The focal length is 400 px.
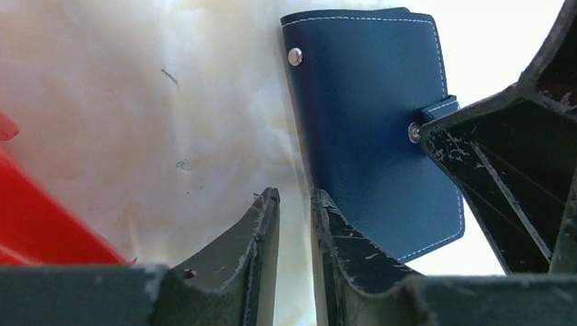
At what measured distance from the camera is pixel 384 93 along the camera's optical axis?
0.542 feet

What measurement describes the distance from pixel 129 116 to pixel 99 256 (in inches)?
2.42

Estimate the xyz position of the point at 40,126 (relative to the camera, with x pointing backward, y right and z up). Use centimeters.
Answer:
(-12.0, -7.5, 1.1)

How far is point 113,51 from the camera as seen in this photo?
0.424 feet

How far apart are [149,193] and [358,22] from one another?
103mm

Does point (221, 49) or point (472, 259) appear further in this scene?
point (472, 259)

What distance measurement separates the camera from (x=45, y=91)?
0.120 m

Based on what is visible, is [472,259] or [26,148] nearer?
[26,148]

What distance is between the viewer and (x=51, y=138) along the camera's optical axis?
4.76 inches

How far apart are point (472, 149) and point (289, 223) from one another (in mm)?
72

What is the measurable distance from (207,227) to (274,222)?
2.6cm

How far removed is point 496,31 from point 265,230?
0.627 feet

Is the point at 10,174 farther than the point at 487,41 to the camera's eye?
No

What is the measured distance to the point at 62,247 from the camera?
7.1 centimetres

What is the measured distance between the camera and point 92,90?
126 millimetres

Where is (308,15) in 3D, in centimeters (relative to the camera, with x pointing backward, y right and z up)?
(-15.2, 0.8, 5.7)

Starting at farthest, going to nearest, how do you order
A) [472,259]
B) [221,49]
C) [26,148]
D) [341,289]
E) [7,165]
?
[472,259] > [221,49] > [26,148] > [341,289] > [7,165]

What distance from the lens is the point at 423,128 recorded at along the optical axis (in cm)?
15.6

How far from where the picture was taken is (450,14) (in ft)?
0.675

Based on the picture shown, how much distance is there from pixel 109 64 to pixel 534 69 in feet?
0.392

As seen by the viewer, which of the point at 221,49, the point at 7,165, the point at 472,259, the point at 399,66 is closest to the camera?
the point at 7,165

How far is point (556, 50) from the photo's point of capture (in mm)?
71

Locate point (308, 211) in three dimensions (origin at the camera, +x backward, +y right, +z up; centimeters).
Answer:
(-16.4, 0.8, -1.9)
